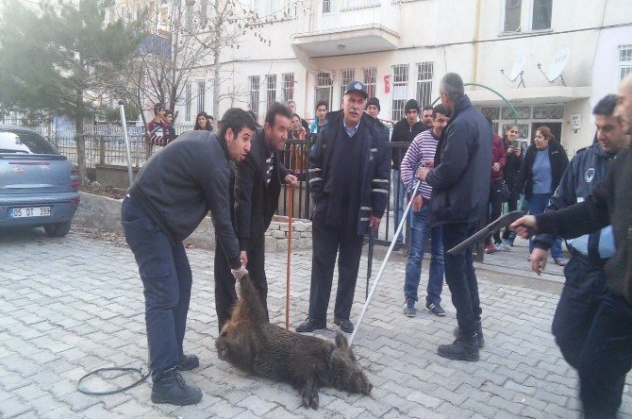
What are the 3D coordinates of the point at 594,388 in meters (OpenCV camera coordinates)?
(1.48, 0.95, 2.64)

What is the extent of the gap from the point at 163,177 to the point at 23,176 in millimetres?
5704

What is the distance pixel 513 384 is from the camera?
3.88 m

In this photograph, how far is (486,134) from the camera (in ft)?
14.3

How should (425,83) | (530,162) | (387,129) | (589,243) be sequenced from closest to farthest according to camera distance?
(589,243), (387,129), (530,162), (425,83)

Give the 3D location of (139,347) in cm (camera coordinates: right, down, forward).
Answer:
(-153, 120, 432)

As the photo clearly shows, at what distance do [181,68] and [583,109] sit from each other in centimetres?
1045

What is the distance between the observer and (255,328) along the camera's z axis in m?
3.82

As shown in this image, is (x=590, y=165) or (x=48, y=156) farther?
(x=48, y=156)

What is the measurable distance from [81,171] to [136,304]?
8622 millimetres

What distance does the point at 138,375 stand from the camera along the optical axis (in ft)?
12.5

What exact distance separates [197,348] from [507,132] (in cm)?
689

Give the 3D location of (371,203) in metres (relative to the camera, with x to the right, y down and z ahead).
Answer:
(0.54, -0.06, 4.86)

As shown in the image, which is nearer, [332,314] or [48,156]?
[332,314]

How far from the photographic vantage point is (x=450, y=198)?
4.32 meters

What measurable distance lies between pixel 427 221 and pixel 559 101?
10.4m

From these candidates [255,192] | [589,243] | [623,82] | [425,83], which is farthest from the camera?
[425,83]

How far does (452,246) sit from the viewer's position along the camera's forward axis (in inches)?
173

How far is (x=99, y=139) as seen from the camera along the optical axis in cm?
1291

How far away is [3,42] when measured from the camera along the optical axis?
36.6ft

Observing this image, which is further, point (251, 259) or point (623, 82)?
point (251, 259)

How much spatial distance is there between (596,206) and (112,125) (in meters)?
12.0

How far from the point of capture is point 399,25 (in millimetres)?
15984
